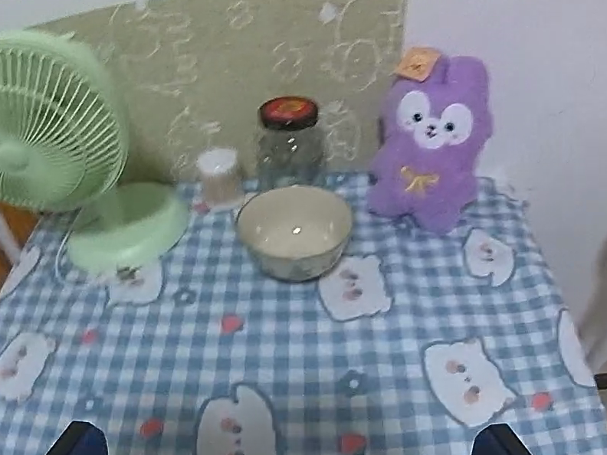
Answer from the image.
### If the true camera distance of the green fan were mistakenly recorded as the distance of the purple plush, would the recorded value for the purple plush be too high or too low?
too low

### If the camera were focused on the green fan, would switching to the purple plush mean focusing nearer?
no

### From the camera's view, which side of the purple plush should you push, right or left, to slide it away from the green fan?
left

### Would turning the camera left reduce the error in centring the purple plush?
no

